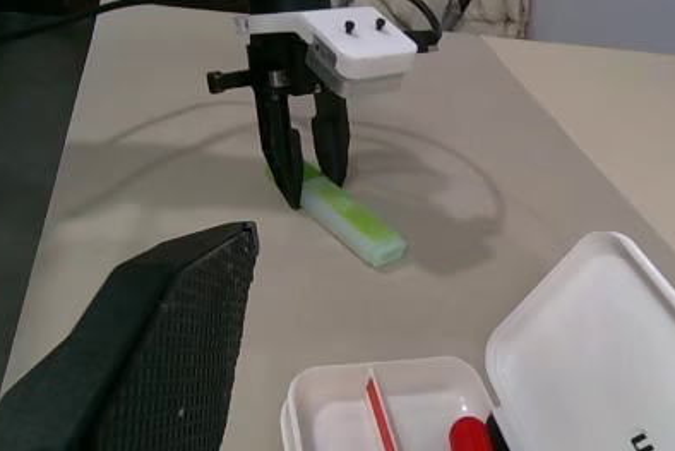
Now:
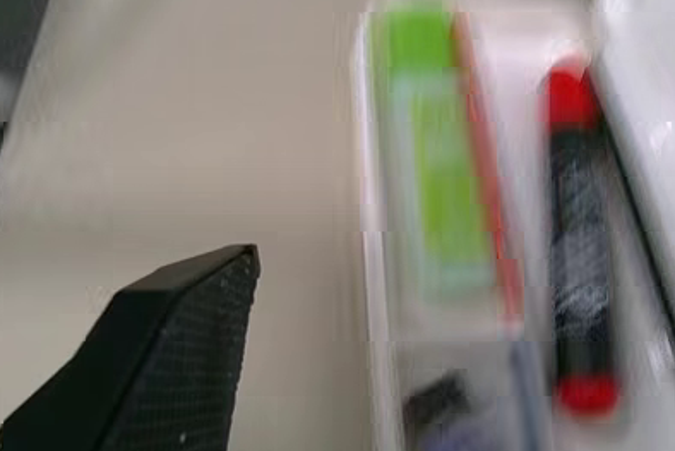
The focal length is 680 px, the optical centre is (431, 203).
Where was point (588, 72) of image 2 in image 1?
[486, 429]
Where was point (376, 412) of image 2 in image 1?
out of view
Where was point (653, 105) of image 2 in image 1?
out of view
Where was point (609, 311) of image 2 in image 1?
out of view
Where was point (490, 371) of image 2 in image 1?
out of view
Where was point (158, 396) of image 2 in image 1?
on the gripper
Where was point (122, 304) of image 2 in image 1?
on the gripper
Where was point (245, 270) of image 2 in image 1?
on the gripper
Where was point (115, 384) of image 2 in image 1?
on the gripper
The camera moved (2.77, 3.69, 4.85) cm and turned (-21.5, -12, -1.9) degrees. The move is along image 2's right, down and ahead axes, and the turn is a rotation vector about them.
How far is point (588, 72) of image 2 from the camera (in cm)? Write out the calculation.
In image 1: (486, 429)
Lens distortion: small
With the camera's turn undone = (486, 429) rotated by (21.5, 12, 1.9) degrees = (626, 173)
Disparity in y = 173 - 72 = 101 px
Pixels from centre = 173 - 203 = -30 px
Depth = (focal length * move down - pixels from centre * move ahead) / disparity = (680 * 3.69 - (-30) * 4.85) / 101 = (2509.2 - (-145.5)) / 101 = 2654.7 / 101 = 26.3 cm
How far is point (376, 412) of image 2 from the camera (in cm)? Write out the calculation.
In image 1: out of view, so can't triangulate
Depth ~ 18.6 cm
